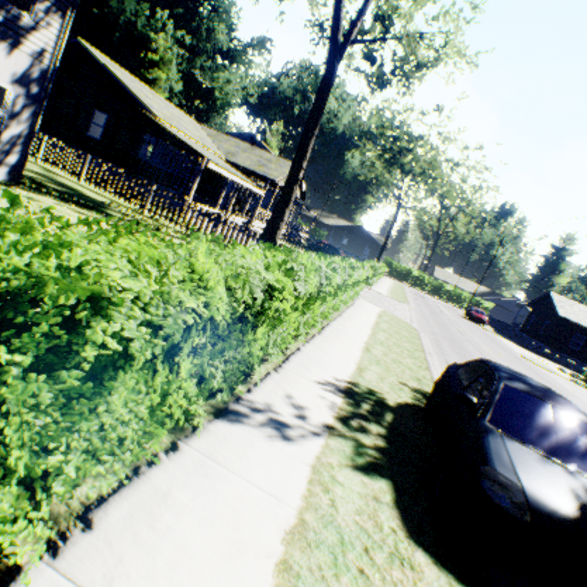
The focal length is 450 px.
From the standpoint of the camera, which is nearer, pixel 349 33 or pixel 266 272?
pixel 266 272

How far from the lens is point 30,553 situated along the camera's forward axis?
97.4 inches

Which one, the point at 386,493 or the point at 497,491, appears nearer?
the point at 497,491

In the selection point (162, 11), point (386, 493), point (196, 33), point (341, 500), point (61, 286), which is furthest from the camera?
point (196, 33)

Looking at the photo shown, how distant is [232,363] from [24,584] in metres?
2.56

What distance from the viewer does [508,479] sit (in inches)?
177

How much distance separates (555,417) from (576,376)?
35.7 metres

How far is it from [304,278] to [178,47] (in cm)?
6513

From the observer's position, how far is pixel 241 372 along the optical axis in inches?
223

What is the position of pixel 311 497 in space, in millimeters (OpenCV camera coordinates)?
(166, 1916, 4190)

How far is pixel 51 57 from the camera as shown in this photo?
12841 millimetres

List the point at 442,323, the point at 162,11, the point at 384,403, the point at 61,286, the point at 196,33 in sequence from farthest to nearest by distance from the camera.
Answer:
the point at 196,33
the point at 162,11
the point at 442,323
the point at 384,403
the point at 61,286

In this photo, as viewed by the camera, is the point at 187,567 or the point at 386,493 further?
the point at 386,493

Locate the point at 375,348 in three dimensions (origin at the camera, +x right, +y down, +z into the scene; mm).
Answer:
(2217, 1515, 12353)

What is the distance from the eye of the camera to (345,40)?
1831 centimetres

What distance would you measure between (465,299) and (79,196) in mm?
74308

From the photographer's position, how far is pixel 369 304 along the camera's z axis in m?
22.4

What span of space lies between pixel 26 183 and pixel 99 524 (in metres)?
14.2

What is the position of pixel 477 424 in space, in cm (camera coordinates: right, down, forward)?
(218, 156, 538)

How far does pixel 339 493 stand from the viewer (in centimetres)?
447

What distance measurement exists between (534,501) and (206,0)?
7226 cm

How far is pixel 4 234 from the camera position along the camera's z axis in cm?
184

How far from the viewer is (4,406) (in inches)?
72.9
